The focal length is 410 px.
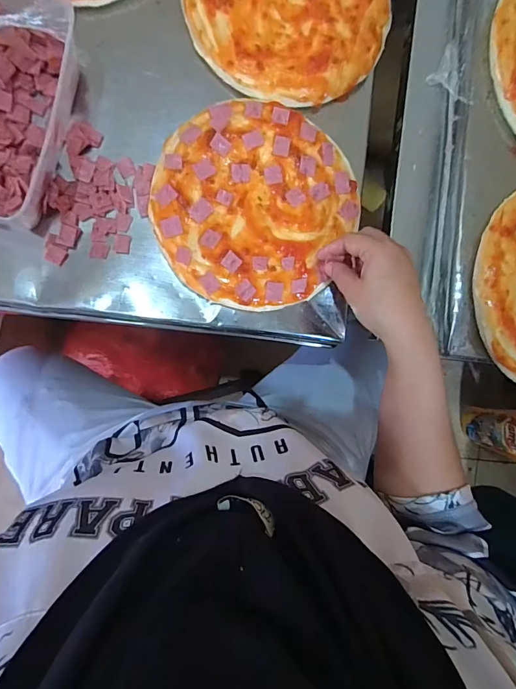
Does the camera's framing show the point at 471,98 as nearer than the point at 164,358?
Yes

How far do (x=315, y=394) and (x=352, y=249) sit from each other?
28.5 cm

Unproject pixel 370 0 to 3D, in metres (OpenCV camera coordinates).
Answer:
(0.111, -0.337, 0.421)

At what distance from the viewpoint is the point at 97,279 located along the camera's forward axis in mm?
409

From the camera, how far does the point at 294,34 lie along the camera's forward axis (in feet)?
1.368

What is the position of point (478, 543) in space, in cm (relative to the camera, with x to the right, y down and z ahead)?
(18.7, 16.9, 32.8)

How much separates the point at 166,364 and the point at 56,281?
2.039 feet

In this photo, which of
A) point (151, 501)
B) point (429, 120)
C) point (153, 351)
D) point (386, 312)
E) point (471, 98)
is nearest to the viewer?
point (151, 501)

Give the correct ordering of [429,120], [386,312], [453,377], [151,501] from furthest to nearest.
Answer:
[453,377] > [429,120] > [386,312] > [151,501]

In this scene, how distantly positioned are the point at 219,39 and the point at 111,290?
0.261 meters

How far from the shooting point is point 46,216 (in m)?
0.402

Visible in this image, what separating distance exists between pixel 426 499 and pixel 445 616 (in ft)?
0.442

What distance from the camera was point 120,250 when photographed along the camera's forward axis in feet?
1.351

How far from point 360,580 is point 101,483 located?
17.9 cm

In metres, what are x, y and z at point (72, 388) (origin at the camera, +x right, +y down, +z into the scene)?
(-0.265, 0.065, 0.593)

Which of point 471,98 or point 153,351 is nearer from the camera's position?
point 471,98

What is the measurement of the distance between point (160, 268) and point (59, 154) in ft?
0.462

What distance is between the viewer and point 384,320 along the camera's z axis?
0.337m

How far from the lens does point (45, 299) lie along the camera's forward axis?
0.397m

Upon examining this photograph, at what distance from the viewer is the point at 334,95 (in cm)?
42.9

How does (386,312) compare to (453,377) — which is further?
(453,377)

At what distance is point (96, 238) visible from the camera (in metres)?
0.410

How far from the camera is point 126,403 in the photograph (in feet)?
1.932
